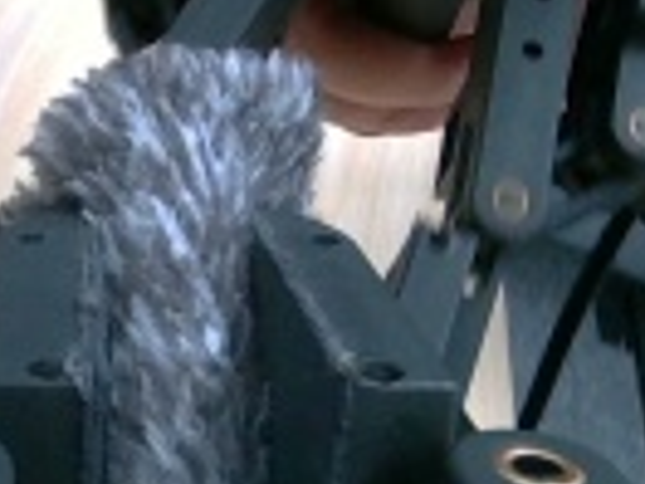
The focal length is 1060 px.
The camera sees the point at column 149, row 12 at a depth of 16 cm.
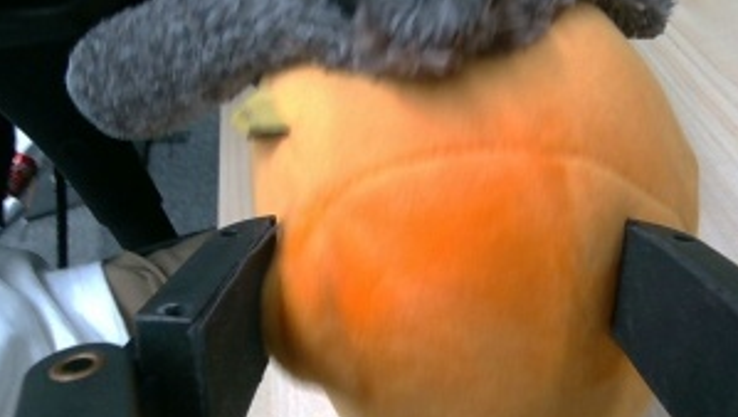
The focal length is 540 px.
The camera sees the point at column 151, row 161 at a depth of 132 cm.
